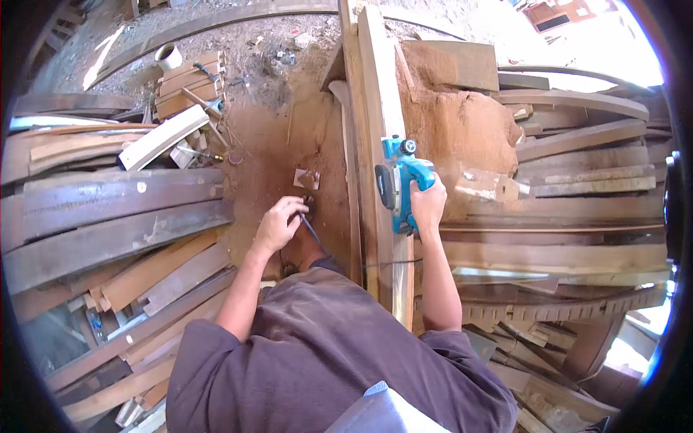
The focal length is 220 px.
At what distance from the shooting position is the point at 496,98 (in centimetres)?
97.1

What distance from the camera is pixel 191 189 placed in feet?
3.08

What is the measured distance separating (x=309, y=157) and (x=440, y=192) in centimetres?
100.9

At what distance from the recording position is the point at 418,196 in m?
0.47

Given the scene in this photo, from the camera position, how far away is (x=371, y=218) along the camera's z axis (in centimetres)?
74.4

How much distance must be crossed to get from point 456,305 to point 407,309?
0.898 ft

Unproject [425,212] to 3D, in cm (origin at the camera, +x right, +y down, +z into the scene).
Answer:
(17.8, 0.8, 45.4)

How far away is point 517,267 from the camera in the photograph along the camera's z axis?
83.6cm

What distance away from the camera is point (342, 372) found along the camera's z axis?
209mm

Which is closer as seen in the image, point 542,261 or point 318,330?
point 318,330

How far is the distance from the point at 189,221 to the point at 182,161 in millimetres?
389

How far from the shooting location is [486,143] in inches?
35.46

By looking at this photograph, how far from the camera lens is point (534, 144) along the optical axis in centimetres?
93.7

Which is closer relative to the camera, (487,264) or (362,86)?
(362,86)

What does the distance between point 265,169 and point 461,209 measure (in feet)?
3.75

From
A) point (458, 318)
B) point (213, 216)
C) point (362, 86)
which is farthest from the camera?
point (213, 216)

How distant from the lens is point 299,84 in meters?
1.24

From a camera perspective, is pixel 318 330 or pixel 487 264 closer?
pixel 318 330

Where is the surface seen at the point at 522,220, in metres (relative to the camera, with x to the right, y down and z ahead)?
(0.878, 0.053, 0.813)

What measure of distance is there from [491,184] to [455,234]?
327 mm

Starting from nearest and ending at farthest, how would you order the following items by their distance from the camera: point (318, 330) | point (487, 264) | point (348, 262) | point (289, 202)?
point (318, 330), point (289, 202), point (487, 264), point (348, 262)

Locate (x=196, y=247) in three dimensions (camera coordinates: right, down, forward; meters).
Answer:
(-0.768, 0.201, 0.982)

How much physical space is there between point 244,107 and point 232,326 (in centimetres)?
127.1
